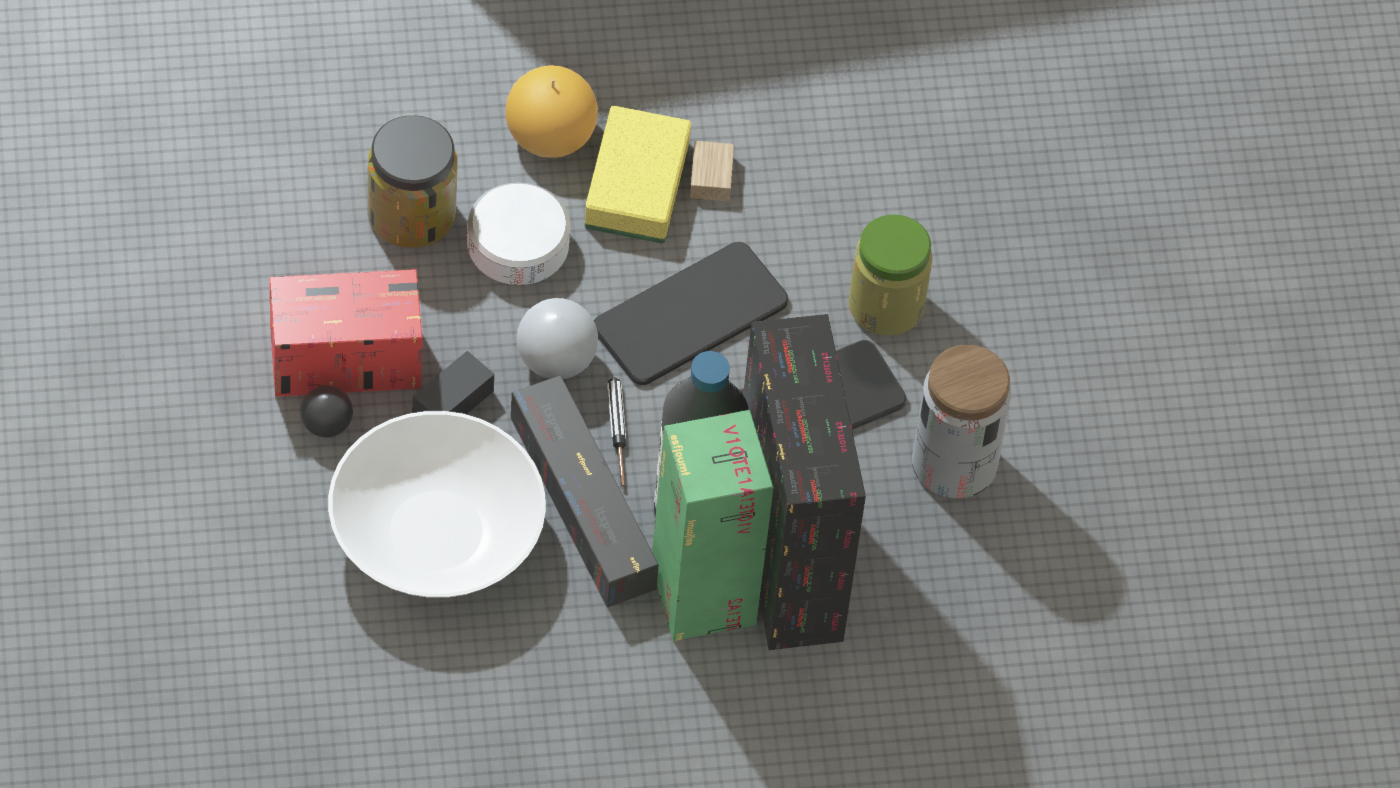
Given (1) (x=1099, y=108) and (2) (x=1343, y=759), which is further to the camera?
(1) (x=1099, y=108)

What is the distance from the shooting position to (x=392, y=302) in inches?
181.20

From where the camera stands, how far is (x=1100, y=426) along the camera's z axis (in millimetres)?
4669

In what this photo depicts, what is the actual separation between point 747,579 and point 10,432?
0.621 metres

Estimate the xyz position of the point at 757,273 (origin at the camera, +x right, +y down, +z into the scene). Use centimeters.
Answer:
(4.8, -10.0, 472.1)

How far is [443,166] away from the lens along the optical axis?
4.652 metres

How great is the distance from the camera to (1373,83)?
487.1 cm

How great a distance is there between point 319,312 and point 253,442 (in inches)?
4.77

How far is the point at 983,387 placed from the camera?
14.842ft

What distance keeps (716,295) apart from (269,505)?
41.9 centimetres

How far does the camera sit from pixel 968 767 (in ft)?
14.735

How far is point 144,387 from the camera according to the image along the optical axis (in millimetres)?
4638

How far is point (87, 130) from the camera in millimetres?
4771

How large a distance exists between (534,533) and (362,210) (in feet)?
1.211

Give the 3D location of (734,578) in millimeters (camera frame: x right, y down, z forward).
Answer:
(27, 146, 4476)
